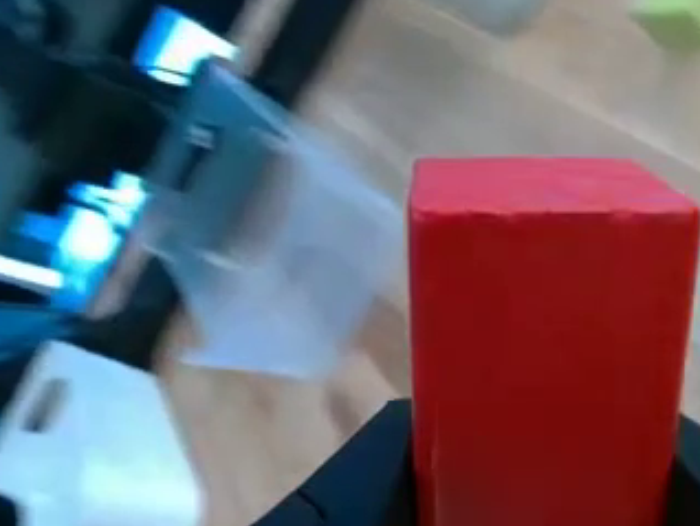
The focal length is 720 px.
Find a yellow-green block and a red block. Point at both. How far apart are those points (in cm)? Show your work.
Yellow-green block: pixel (685, 14), depth ≈ 30.0 cm
Red block: pixel (553, 240), depth ≈ 7.3 cm
Gap in the image plane ≈ 14.7 cm
Depth gap = 30.0 − 7.3 = 22.7 cm
Distance = √(gap in the image plane² + depth gap²) = √(14.7² + 22.7²) = 27.0 cm
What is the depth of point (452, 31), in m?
0.454
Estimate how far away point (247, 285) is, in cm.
53.3
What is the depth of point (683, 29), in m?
0.312
